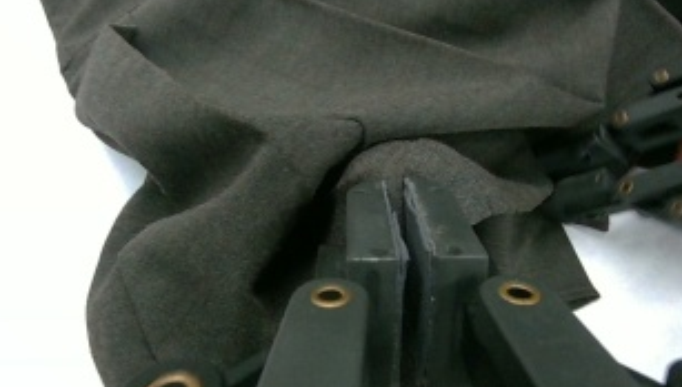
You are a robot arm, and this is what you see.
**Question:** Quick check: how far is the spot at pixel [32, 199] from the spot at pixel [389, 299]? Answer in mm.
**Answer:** 201 millimetres.

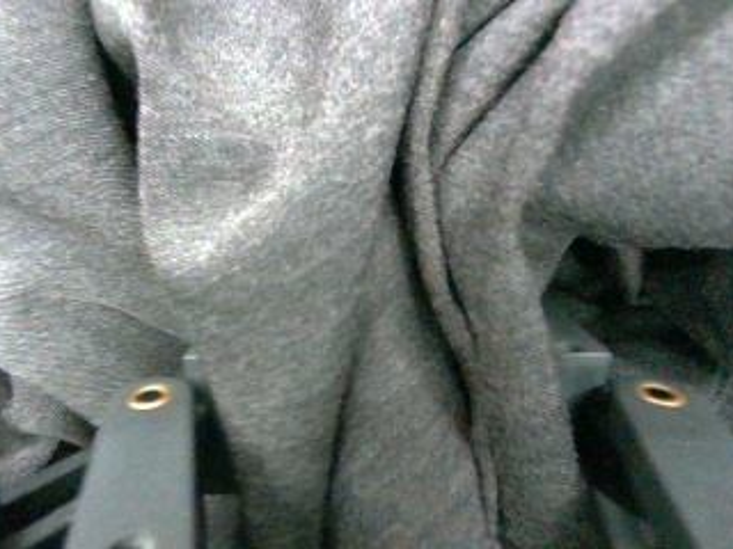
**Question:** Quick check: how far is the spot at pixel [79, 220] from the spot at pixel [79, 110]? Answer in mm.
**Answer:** 19 millimetres.

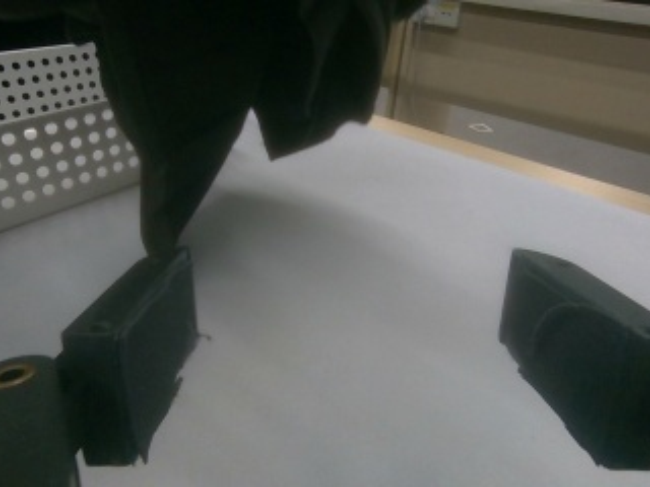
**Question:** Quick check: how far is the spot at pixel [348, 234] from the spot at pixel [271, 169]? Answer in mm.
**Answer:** 128 millimetres.

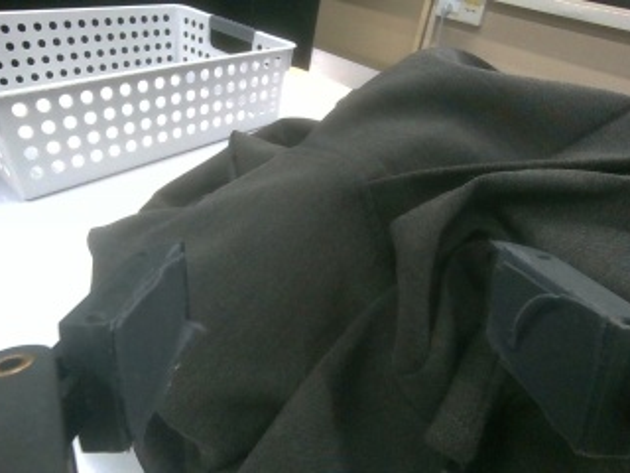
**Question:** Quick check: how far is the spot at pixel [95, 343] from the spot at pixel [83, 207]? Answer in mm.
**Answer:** 288 millimetres.

